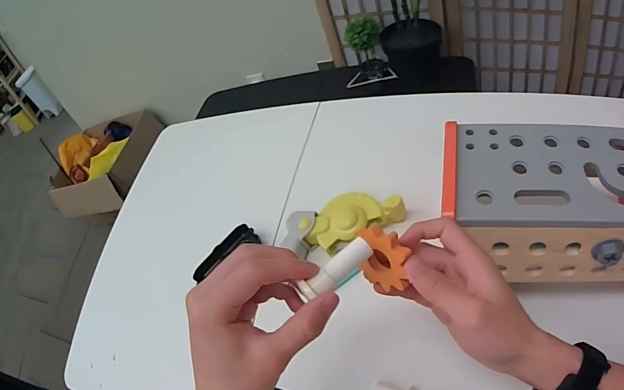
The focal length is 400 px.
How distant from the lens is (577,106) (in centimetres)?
56.0

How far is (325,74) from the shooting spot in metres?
1.46

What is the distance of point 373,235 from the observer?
0.28m

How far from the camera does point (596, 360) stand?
0.21 meters

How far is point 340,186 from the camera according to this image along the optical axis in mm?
618

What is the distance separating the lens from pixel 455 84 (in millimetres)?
1195

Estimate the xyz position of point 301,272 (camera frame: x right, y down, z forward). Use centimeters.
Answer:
(-0.7, 5.1, 26.2)

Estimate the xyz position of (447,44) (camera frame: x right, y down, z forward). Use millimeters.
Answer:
(420, -508, 1203)

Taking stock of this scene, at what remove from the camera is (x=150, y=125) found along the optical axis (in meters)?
1.85

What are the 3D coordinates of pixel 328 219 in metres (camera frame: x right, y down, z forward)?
(0.022, 0.032, 0.522)

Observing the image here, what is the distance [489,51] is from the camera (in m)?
1.18

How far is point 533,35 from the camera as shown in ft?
3.48
